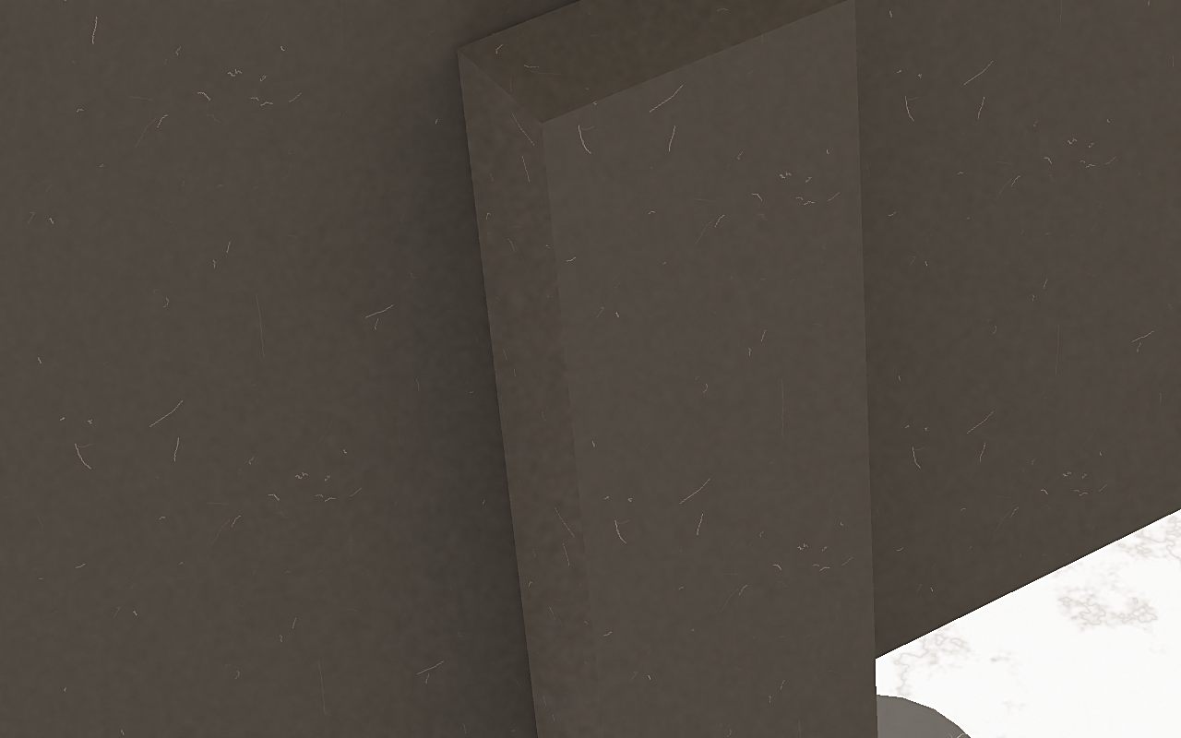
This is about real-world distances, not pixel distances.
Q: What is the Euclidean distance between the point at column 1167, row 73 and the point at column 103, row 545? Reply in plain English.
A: About 20.8 cm, straight-line.
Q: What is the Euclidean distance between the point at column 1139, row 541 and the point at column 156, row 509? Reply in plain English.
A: About 36.4 cm, straight-line.
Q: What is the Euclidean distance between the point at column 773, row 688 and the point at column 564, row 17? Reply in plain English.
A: About 13.5 cm, straight-line.
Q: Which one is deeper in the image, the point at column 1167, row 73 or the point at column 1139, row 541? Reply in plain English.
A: It would be the point at column 1139, row 541.
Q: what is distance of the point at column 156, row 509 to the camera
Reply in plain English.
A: Its depth is about 52.6 cm.
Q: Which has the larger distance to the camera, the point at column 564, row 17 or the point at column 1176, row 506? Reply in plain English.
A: The point at column 1176, row 506 is further.
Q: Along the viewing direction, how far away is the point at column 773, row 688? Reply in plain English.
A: Around 58.6 cm.
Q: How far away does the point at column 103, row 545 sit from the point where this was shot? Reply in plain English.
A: It's roughly 52.4 cm from the lens.
